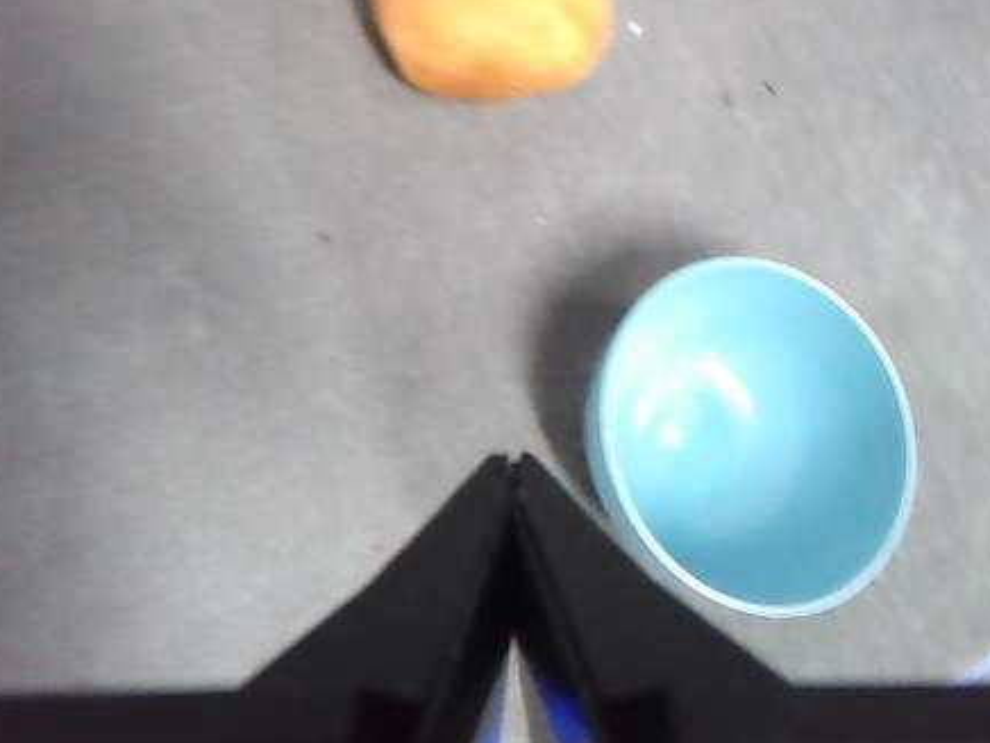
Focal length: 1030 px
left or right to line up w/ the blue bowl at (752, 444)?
right

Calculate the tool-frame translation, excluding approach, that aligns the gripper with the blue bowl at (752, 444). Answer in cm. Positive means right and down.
(9.2, 12.6)

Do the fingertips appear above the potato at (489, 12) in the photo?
no

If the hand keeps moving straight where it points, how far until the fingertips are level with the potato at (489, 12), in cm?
27.1

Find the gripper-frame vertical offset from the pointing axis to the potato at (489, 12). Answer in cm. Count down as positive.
-3.2

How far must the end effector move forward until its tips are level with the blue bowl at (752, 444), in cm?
24.4

